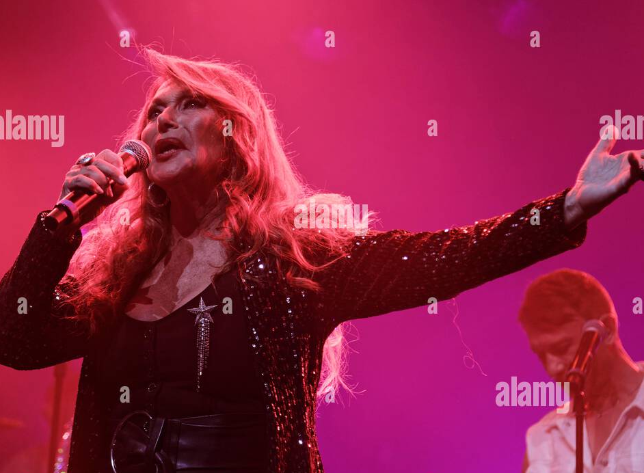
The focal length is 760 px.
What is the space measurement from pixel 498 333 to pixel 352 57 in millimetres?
926

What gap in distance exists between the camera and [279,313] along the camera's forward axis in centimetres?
148

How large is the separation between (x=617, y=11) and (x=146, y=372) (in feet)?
5.61

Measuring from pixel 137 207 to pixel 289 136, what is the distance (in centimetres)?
59

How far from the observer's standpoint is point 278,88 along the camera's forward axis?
2.29m

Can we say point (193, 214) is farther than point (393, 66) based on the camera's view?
No

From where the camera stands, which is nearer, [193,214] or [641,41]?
[193,214]

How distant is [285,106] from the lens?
89.6 inches

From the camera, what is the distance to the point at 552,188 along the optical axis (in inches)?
86.6

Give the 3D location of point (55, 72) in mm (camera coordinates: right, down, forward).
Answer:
(-820, -506, 2363)

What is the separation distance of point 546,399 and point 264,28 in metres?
1.38

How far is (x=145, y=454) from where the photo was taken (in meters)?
1.42

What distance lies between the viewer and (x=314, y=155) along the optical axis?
7.40 ft

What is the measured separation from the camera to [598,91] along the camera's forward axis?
2.21 metres

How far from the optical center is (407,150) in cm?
225

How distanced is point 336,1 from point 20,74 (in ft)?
3.30

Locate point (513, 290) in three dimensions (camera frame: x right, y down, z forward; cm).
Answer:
(56, 16, 222)

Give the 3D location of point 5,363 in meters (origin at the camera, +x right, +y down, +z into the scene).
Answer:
(-0.65, 0.26, 1.56)

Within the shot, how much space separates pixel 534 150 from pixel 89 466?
148 cm

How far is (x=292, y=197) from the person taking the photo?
5.91 ft
